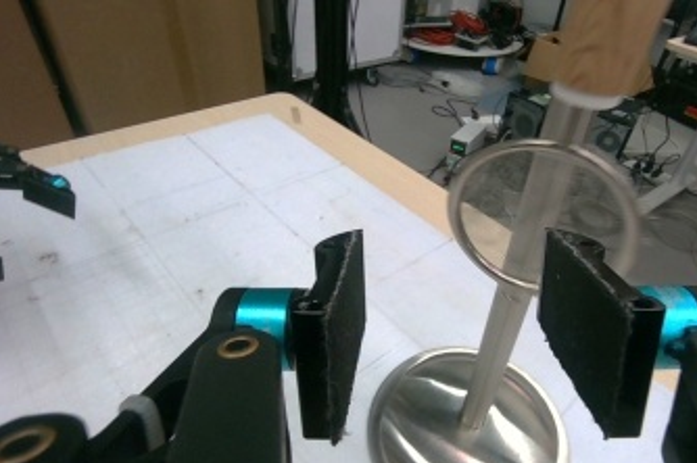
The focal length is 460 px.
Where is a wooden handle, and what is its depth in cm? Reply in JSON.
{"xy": [610, 28], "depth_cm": 15.0}
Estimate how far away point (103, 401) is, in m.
0.328
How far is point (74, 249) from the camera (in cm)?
44.4
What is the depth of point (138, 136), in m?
0.638
